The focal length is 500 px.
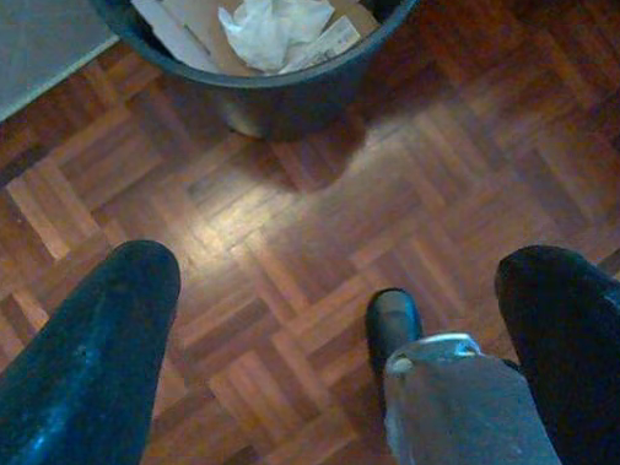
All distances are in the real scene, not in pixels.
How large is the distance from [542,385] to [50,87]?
28.90 inches

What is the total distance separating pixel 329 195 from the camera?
0.65 meters

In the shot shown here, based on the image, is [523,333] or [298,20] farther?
[298,20]

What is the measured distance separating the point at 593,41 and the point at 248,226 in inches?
19.84

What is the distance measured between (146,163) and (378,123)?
310 mm

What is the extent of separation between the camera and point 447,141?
0.65 meters

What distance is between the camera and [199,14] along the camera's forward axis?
0.51 metres

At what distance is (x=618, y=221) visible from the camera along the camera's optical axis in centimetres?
63.1

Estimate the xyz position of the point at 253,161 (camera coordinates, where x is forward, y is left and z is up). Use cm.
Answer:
(65.6, 7.5, 9.2)

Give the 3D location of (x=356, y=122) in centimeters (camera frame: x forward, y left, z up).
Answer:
(65.3, -5.9, 14.3)

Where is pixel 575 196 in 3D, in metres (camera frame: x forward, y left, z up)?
(0.635, -0.335, 0.045)

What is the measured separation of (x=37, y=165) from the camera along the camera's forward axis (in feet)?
2.18

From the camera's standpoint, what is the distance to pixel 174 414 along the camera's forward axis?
63.8 cm

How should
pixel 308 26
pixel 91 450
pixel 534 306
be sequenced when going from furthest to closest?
pixel 308 26 → pixel 534 306 → pixel 91 450

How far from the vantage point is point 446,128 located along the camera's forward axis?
64.6cm

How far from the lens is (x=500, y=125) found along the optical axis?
0.65 metres

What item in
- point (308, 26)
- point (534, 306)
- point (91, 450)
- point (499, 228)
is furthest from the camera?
point (499, 228)

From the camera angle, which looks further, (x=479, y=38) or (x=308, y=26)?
(x=479, y=38)

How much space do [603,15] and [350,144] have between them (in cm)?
36.5

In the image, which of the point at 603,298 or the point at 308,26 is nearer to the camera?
the point at 603,298

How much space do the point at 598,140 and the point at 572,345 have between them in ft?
2.18

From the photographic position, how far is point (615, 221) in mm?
632

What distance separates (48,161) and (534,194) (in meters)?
0.64
